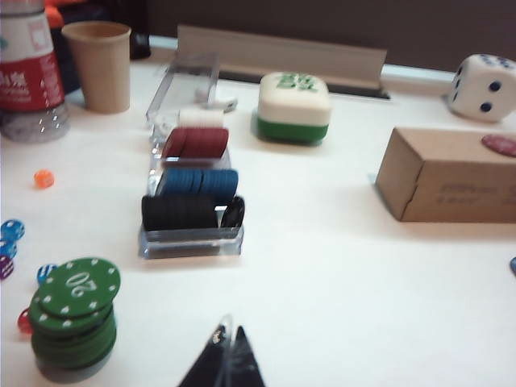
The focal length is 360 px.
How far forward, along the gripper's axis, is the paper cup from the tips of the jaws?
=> Roughly 36.9 centimetres
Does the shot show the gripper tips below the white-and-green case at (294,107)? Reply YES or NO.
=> YES
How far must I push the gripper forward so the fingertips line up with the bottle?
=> Roughly 29.0 centimetres
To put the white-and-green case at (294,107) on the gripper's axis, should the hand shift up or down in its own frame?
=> Down
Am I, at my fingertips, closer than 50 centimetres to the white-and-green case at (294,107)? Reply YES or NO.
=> YES
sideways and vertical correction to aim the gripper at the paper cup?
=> Left 18.3 centimetres, then up 0.5 centimetres
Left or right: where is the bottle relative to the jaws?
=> Left
